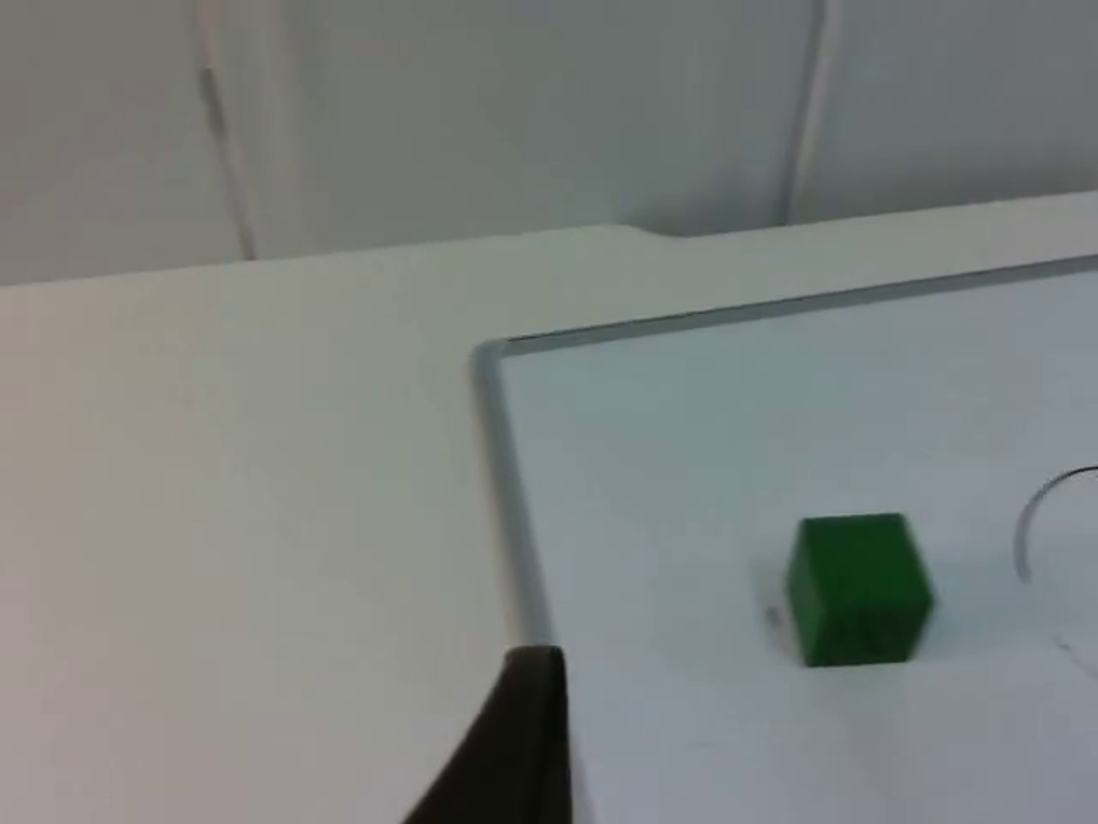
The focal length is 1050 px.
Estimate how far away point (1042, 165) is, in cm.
81.1
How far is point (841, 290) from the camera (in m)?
0.693
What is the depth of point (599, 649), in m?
0.495
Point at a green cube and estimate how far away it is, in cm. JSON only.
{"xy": [856, 589], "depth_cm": 45.5}
